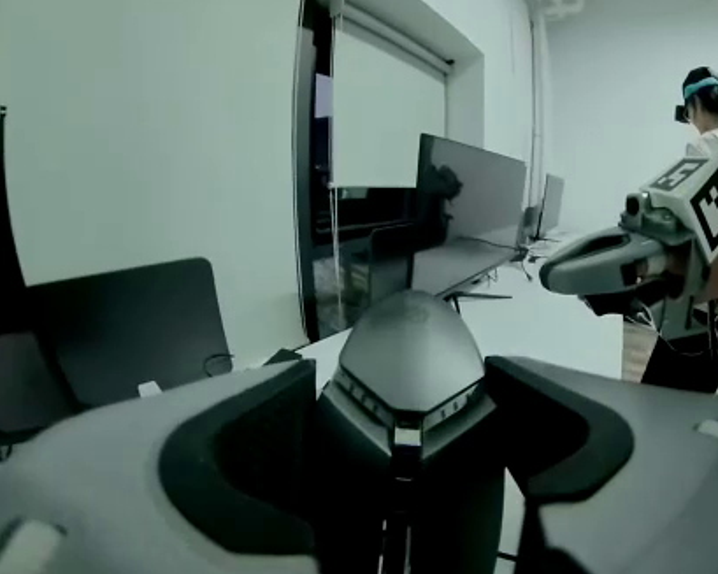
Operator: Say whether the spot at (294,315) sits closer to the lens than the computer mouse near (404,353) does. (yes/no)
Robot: no
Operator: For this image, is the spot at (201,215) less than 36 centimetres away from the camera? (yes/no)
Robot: no
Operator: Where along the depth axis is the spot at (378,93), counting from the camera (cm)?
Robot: The depth is 81.8 centimetres.
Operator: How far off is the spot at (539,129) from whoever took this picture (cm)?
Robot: Its depth is about 156.4 centimetres.
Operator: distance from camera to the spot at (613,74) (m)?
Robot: Maybe 1.065 metres.
